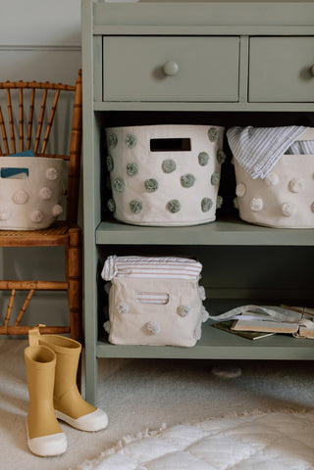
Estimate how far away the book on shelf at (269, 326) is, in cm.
143.8
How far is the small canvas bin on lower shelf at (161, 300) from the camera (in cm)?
130.8
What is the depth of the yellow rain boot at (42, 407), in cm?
117.8
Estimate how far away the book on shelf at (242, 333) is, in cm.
142.7
